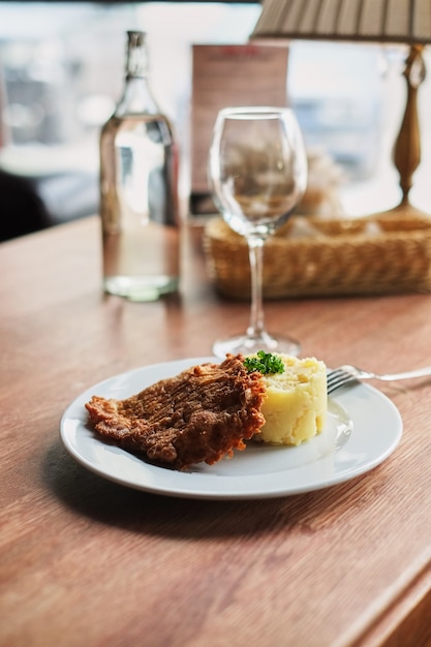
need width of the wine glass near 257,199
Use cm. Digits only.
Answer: 8
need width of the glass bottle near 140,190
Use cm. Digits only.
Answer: 9
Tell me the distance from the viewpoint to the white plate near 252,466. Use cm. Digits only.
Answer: 94
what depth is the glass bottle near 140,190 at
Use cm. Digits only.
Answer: 143
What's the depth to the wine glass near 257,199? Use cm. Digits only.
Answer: 125
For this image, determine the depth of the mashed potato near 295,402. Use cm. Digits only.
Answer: 96
